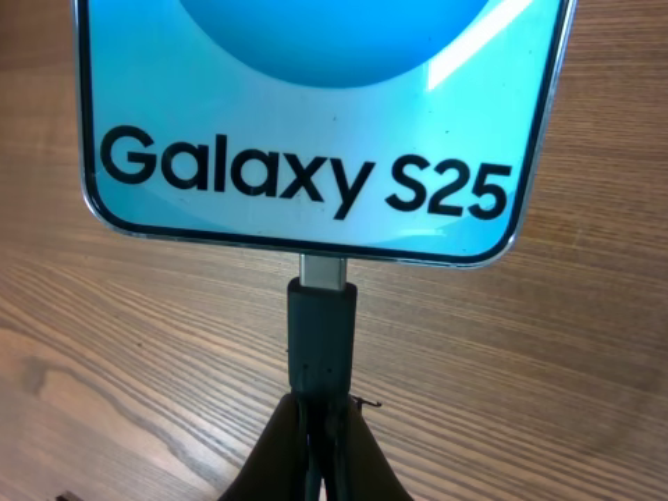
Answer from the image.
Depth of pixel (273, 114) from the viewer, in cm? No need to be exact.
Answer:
Pixel (273, 114) sits about 7 cm away.
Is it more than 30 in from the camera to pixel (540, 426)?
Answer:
no
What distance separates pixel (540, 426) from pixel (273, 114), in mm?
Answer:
Close to 291 mm.
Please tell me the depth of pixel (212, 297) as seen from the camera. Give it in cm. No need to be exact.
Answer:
Close to 40 cm.
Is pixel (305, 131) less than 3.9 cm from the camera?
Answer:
no
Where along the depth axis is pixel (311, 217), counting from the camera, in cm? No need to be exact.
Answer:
It's about 7 cm away.
